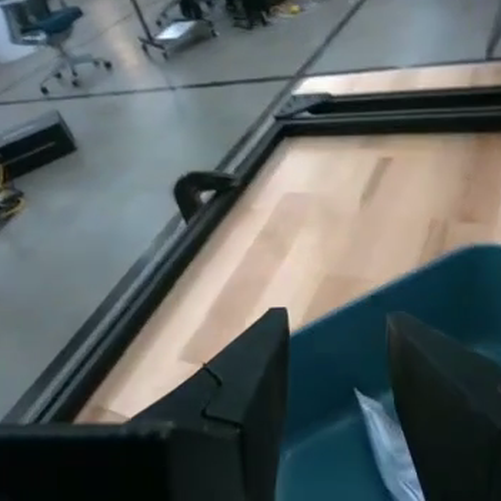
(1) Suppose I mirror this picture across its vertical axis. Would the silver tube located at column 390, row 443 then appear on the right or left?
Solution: left
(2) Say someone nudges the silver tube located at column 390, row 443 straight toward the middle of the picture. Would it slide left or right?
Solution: left
